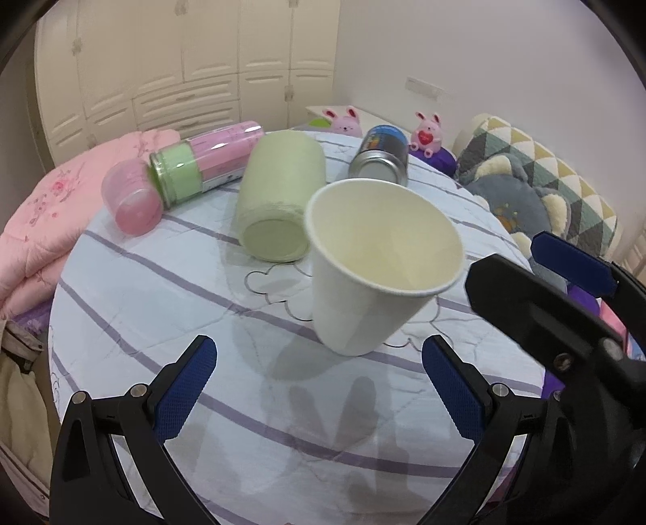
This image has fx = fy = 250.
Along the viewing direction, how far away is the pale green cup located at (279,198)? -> 16.0 centimetres
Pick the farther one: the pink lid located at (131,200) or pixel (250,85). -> pixel (250,85)
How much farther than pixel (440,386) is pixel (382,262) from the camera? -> 5.8 centimetres
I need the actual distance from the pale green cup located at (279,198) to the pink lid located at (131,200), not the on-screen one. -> 14.8 centimetres
